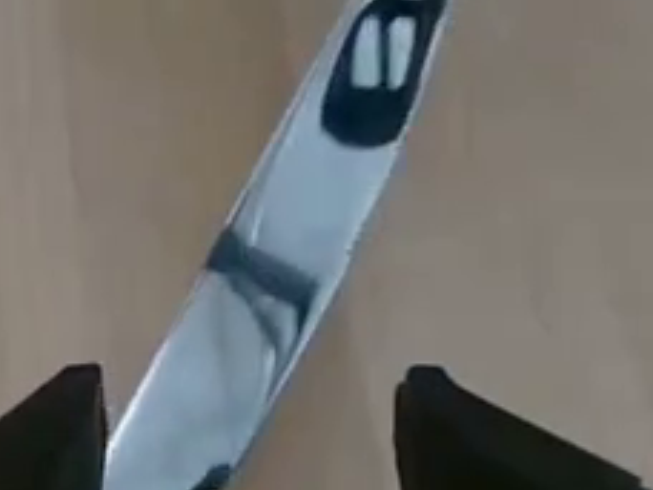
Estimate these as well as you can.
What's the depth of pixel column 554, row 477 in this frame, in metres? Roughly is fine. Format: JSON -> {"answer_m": 0.08}
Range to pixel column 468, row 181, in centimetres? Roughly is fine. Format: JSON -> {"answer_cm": 19}
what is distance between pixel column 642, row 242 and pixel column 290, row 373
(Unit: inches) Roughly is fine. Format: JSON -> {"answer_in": 3}
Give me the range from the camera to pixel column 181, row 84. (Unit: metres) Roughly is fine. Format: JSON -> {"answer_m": 0.19}
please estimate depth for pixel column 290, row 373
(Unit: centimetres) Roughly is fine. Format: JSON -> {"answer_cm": 16}
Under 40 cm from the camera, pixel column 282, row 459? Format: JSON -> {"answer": true}
